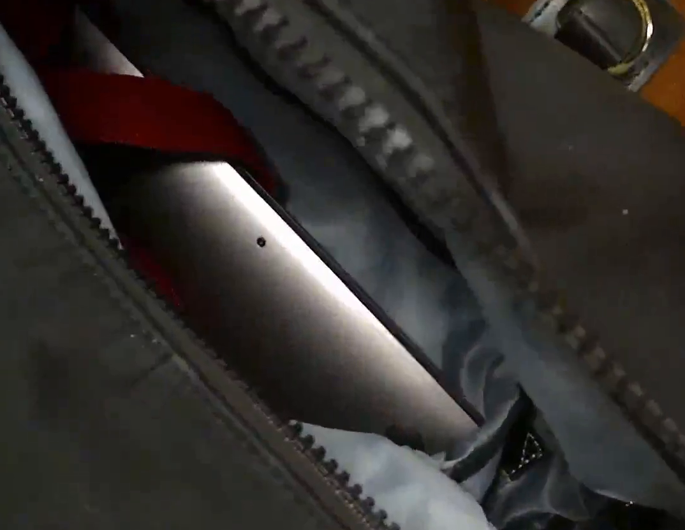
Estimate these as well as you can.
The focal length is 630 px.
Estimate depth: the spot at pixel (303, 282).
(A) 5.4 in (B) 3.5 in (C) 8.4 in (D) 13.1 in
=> (C) 8.4 in
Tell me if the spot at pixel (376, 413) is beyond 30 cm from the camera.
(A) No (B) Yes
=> (A) No
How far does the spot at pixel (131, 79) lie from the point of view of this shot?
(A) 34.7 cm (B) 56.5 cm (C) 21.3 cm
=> (C) 21.3 cm
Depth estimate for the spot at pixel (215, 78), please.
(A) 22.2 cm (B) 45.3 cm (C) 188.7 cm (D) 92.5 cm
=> (A) 22.2 cm
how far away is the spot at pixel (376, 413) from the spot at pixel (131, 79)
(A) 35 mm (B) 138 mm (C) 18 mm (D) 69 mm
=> (B) 138 mm
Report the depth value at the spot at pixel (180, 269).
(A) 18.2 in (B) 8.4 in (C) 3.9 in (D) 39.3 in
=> (B) 8.4 in
